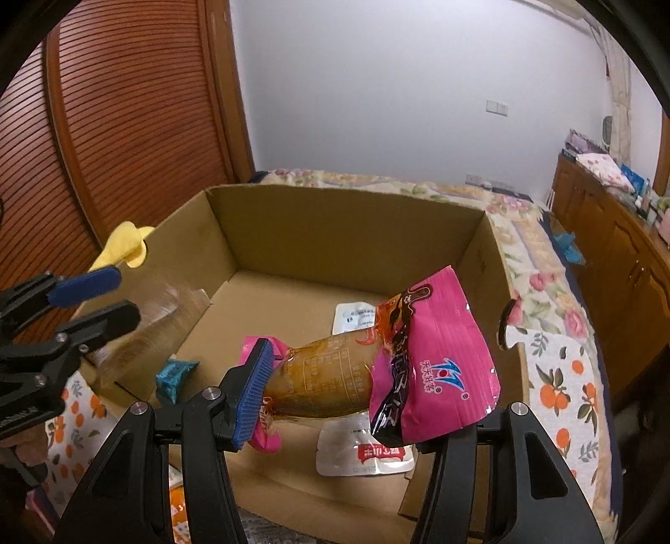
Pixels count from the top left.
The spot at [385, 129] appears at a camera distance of 161 centimetres.
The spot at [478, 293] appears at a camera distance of 17 centimetres.
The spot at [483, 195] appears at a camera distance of 103 centimetres.
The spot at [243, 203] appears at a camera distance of 27 centimetres.
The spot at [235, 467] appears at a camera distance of 16 centimetres.
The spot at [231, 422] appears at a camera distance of 7 centimetres.
